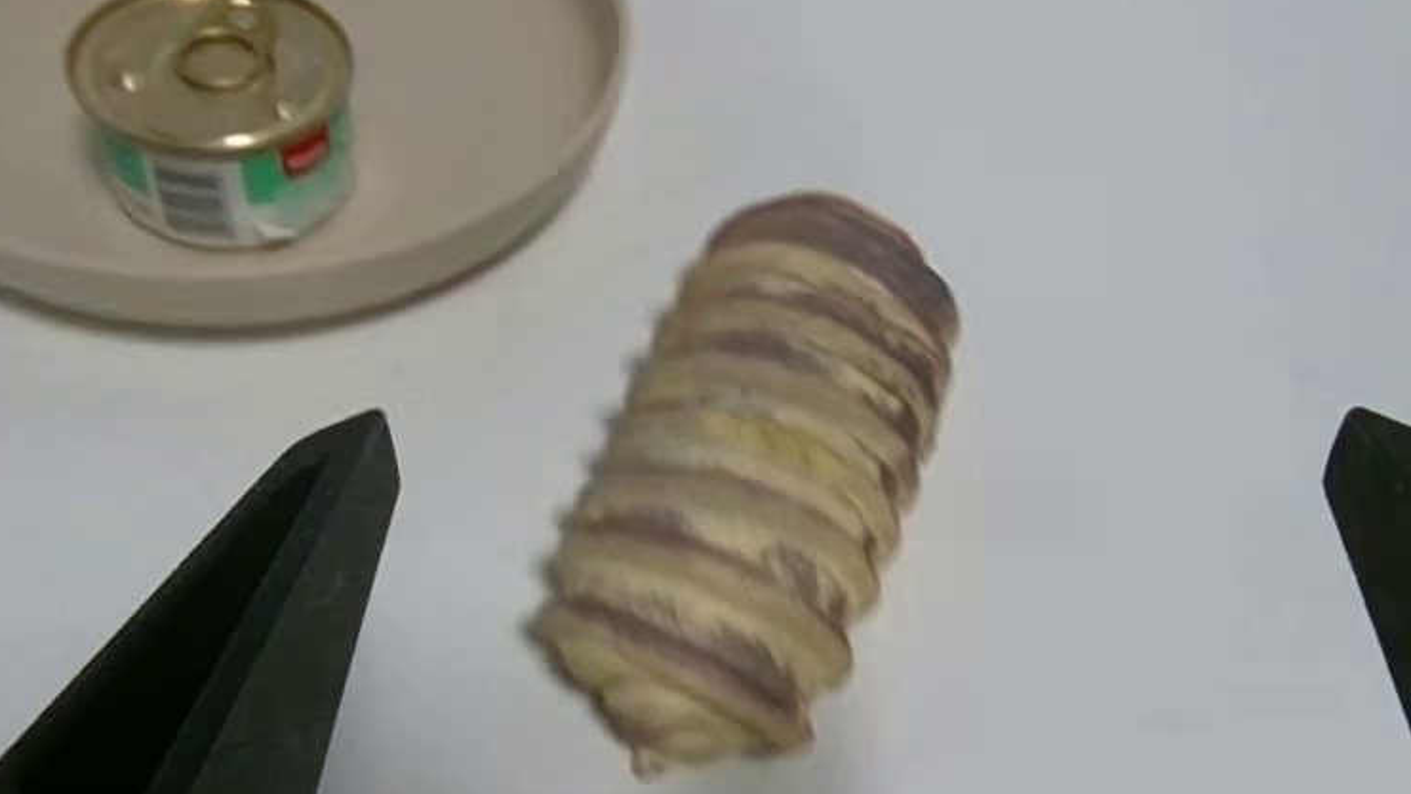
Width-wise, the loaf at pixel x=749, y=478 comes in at 7 centimetres.
